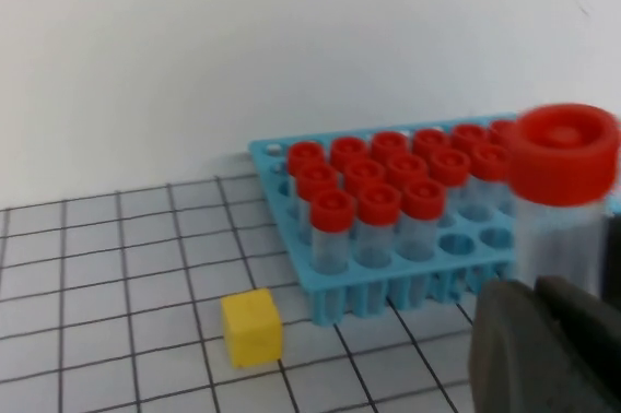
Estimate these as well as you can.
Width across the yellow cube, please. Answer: 0.043 meters
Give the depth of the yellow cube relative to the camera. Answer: 0.460 meters
